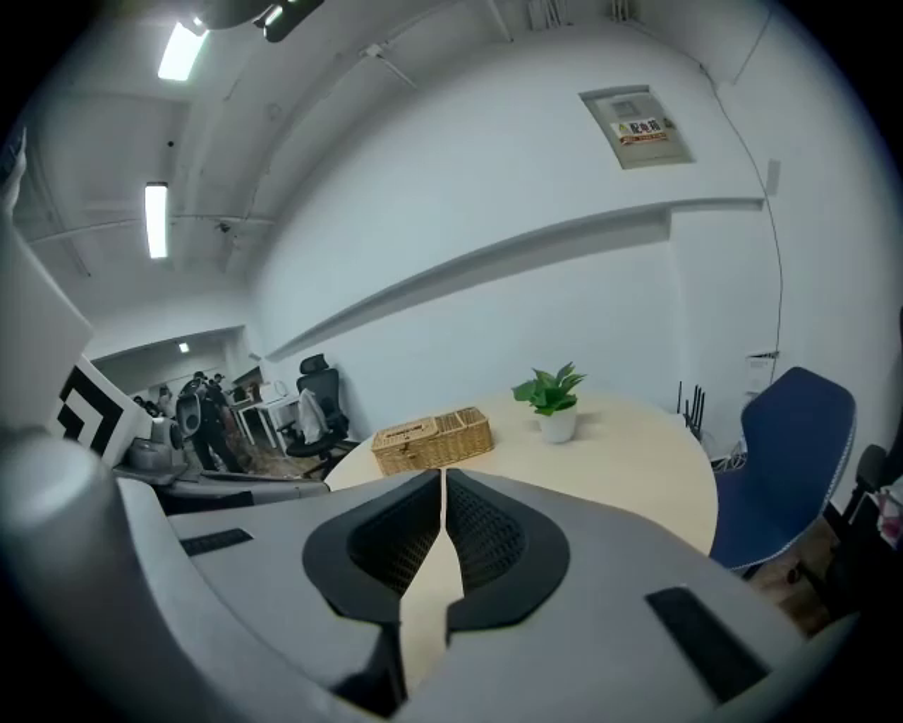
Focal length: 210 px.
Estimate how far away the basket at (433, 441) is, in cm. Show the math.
True size ≈ 30.3 cm
Edge pixels: (375, 456), (490, 428)
Size in the image = sqrt((490 - 375)^2 + (456 - 428)^2) = 118 px
Depth = focal length * true size / size in the image = 210 * 30.3 / 118 = 53.9 cm
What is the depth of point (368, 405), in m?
2.068
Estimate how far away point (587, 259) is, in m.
0.978
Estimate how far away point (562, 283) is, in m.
1.072
